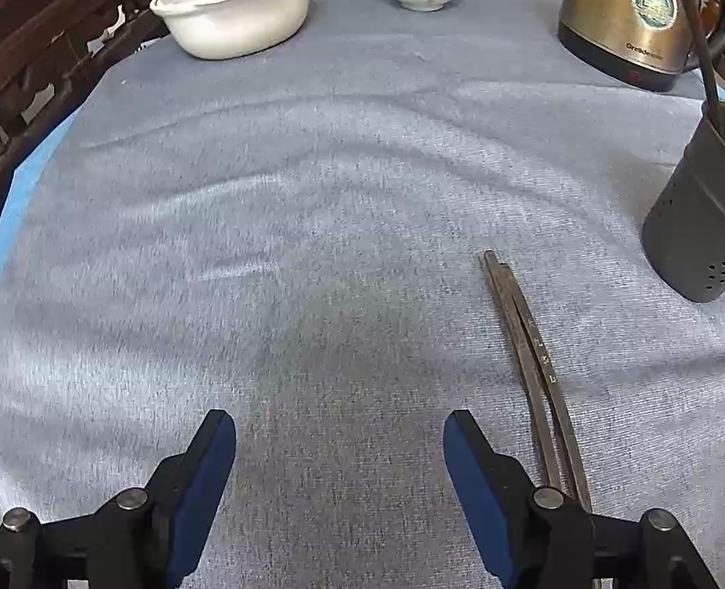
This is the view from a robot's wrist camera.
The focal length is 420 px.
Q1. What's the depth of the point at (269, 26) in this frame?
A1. Roughly 35.1 cm.

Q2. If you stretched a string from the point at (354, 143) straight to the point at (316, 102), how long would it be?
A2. Roughly 6.6 cm.

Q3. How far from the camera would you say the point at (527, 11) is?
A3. Roughly 42.9 cm.

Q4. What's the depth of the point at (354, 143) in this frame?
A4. Roughly 27.8 cm.

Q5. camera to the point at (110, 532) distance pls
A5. Roughly 5.8 cm.

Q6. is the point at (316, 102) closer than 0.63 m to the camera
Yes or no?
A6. Yes.

